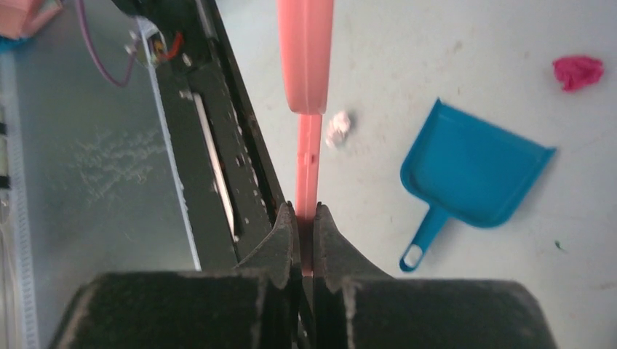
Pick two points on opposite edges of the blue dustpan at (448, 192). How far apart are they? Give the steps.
Real span ~ 11.2 cm
Opposite edges: (402, 168), (503, 222)
Apparent span = sqrt((503 - 402)**2 + (222 - 168)**2) = 115 px
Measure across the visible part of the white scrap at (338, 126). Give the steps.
Real span ~ 4.6 cm
Opposite edges: (329, 146), (346, 112)
Apparent span = sqrt((346 - 329)**2 + (146 - 112)**2) = 38 px
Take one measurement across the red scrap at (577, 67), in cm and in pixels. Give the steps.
Real span ~ 3.3 cm
Opposite edges: (573, 56), (585, 86)
Apparent span = sqrt((585 - 573)**2 + (86 - 56)**2) = 32 px
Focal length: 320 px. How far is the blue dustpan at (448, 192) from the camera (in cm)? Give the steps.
Depth = focal length * real span / apparent span = 320 * 11.2 / 115 = 31.2 cm
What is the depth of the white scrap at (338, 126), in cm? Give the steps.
Depth = focal length * real span / apparent span = 320 * 4.6 / 38 = 38.7 cm
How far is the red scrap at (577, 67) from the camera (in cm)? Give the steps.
Depth = focal length * real span / apparent span = 320 * 3.3 / 32 = 33.0 cm
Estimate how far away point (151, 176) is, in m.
0.486
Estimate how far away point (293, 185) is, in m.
0.407
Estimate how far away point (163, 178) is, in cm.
47.7
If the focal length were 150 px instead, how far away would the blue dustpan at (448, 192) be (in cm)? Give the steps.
Depth = focal length * real span / apparent span = 150 * 11.2 / 115 = 14.6 cm
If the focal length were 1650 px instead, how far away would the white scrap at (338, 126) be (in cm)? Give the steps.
Depth = focal length * real span / apparent span = 1650 * 4.6 / 38 = 199.7 cm
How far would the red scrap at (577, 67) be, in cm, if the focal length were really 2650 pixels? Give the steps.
Depth = focal length * real span / apparent span = 2650 * 3.3 / 32 = 273.3 cm
